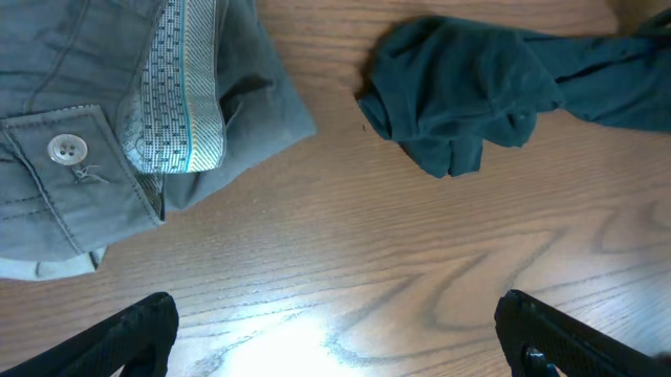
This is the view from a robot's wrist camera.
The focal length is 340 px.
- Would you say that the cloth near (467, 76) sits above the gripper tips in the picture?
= yes
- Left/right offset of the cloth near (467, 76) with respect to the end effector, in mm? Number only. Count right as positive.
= 109
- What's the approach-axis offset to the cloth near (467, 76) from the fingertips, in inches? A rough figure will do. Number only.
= 9
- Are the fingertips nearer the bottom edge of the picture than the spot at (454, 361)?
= no
